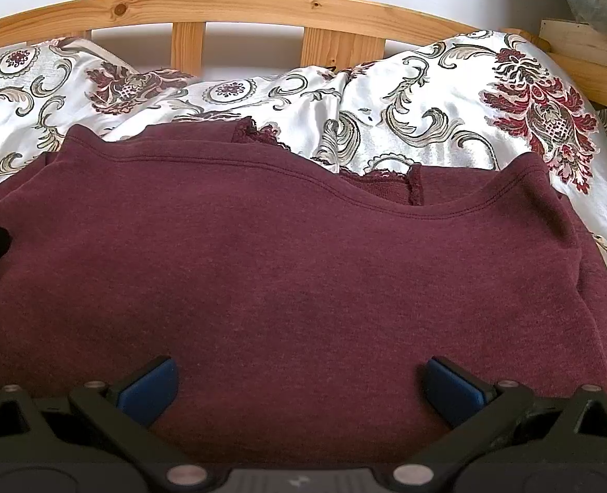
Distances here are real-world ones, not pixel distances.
Euclidean the spot at <209, 90>–the spot at <183, 108> = 62 millimetres
real distance the spot at <418, 317> to the spot at <565, 343> = 75 millimetres
camera depth of the spot at <565, 343> = 144 millimetres
